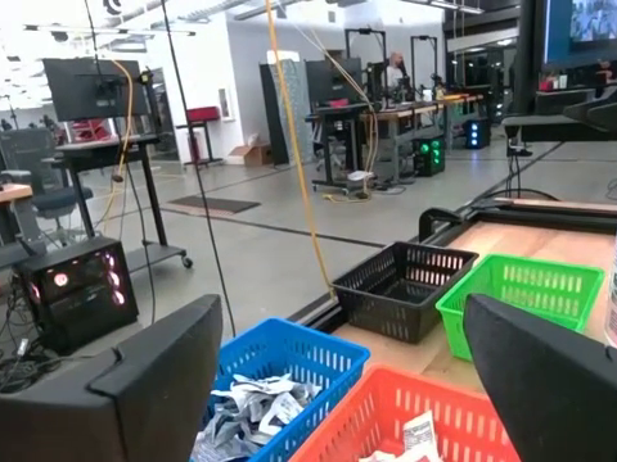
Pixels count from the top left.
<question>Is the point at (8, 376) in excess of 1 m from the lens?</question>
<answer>Yes.</answer>
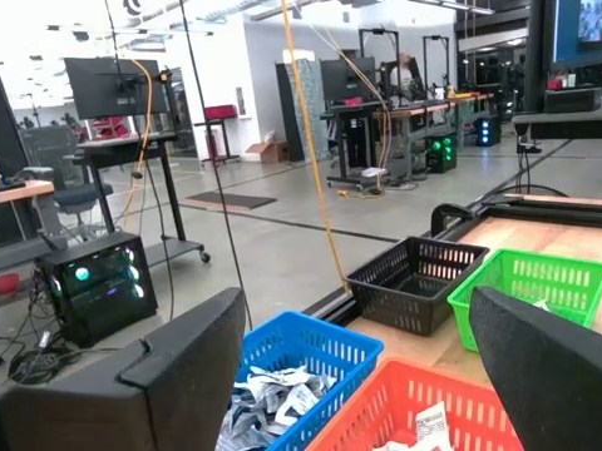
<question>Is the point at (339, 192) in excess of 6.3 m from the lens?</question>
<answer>No.</answer>
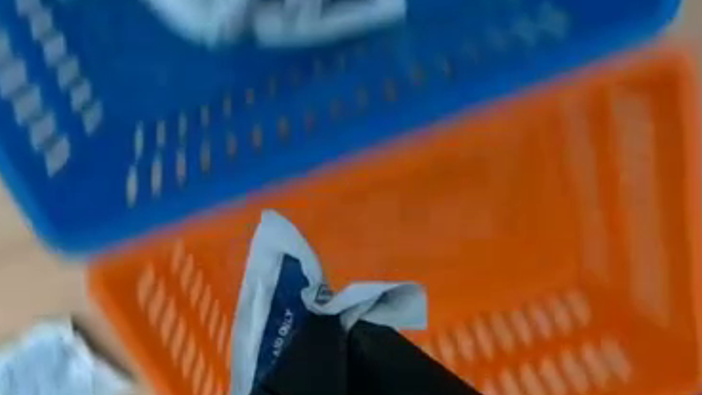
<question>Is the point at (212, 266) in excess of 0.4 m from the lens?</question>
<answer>No.</answer>
